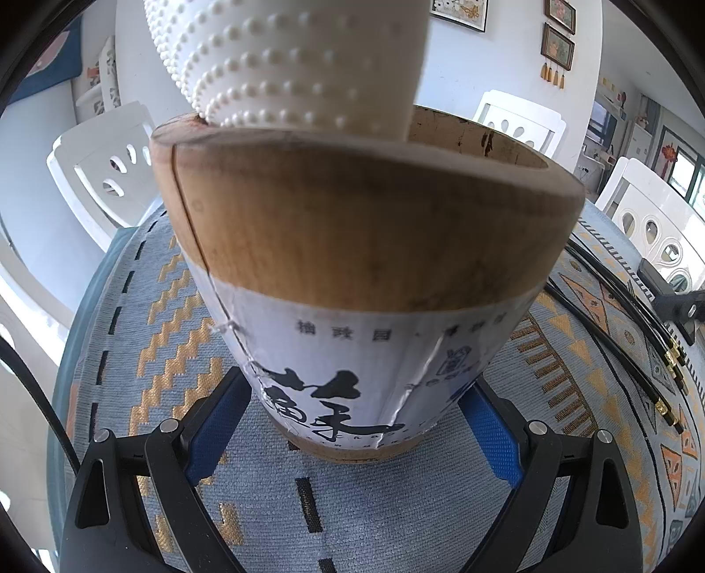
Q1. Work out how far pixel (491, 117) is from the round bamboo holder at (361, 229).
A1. Around 99.3 cm.

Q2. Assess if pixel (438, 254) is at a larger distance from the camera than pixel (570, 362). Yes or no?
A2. no

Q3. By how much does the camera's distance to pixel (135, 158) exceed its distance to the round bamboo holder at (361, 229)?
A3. Something like 34.0 cm.

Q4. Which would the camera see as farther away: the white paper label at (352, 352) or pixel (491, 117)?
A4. Pixel (491, 117) is the farther one.

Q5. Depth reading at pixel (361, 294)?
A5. Estimated at 4.1 cm.

